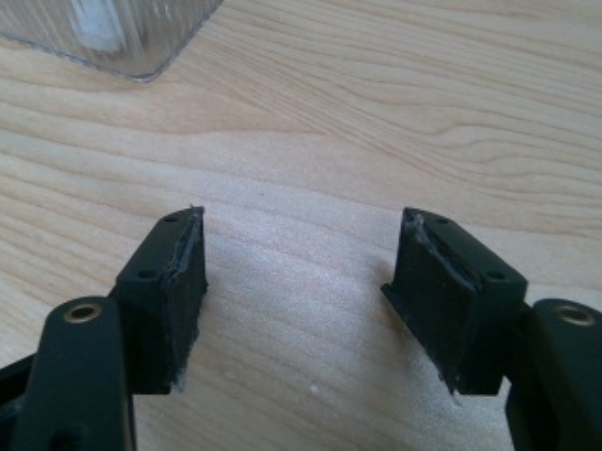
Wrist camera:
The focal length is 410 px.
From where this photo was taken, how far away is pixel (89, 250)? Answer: 4.3 inches
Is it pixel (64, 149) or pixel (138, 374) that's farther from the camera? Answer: Pixel (64, 149)
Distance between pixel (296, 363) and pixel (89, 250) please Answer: 2.5 inches
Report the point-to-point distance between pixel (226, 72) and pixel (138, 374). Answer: 4.4 inches
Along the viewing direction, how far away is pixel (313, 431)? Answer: 3.7 inches
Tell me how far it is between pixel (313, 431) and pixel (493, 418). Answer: 1.6 inches
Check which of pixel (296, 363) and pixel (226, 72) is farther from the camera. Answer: Pixel (226, 72)
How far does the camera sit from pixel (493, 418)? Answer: 3.8 inches
